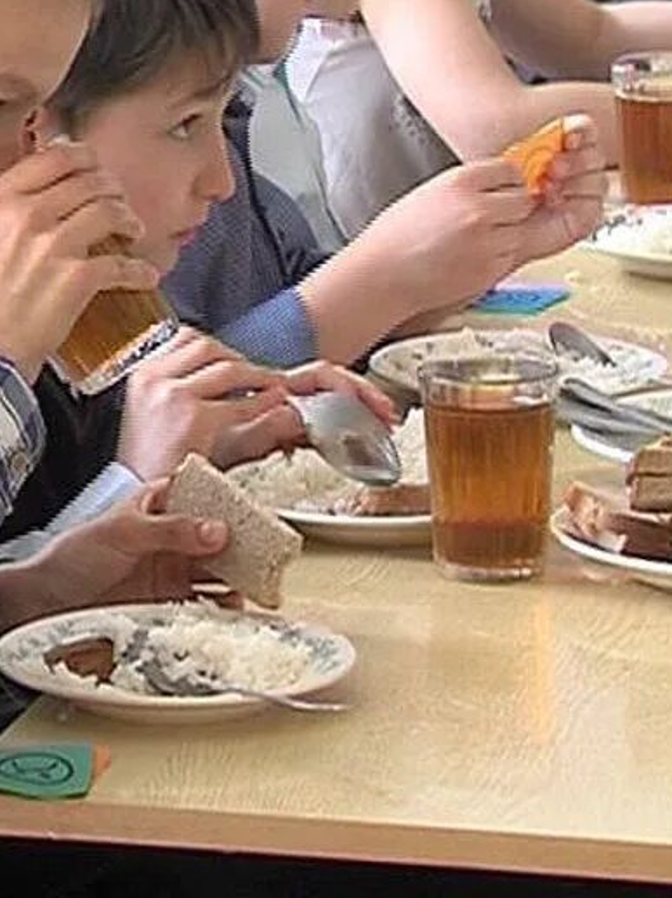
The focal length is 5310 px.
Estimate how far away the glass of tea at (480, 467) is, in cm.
243.1
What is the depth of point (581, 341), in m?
2.794
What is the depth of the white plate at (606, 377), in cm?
276.6
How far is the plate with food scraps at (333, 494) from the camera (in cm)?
251.3
